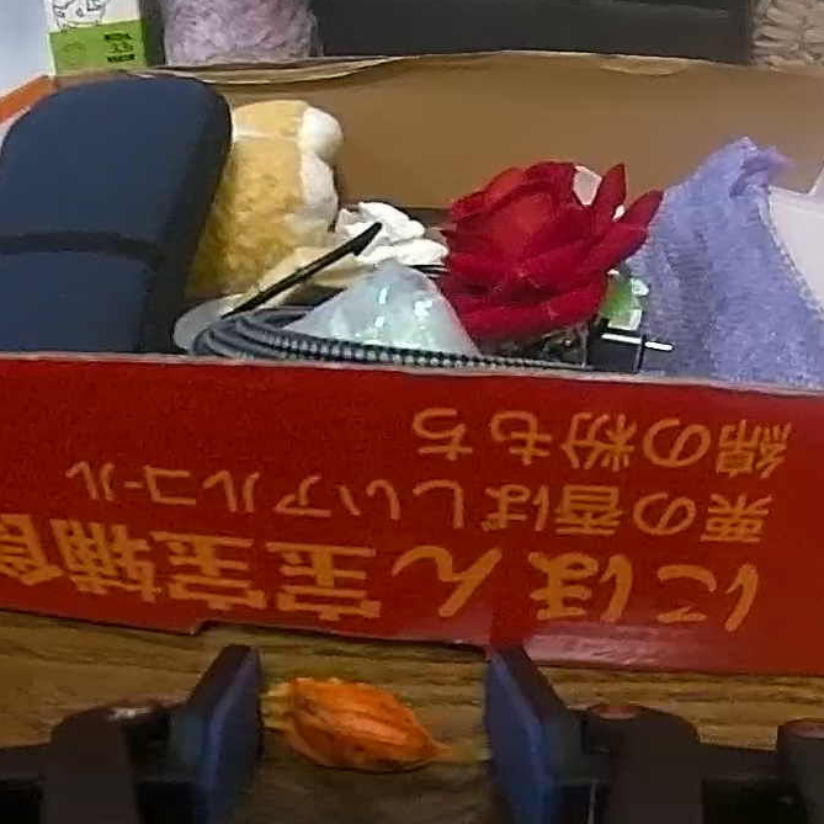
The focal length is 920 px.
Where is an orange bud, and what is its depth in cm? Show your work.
Position in the image: (356, 724)
Edges: (352, 770), (363, 682)
Span in pixels = √((363 - 352)² + (770 - 682)²) = 89 px
True span ≈ 1.6 cm
Distance from the camera = focal length · true span / span in pixels = 920 · 1.6 / 89 = 16.5 cm
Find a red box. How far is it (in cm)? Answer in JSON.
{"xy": [373, 535], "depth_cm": 15.8}
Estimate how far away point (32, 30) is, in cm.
71.4
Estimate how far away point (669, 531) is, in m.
0.148
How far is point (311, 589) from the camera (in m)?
0.170
